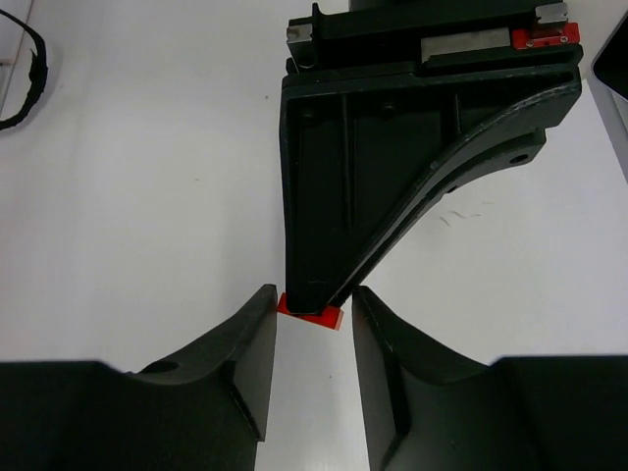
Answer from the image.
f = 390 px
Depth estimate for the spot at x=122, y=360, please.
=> ~12.9 inches.
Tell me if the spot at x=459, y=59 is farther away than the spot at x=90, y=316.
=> Nope.
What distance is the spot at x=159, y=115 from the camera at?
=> ~16.6 inches.
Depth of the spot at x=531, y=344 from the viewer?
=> ~14.3 inches.
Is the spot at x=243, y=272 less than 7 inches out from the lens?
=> Nope.
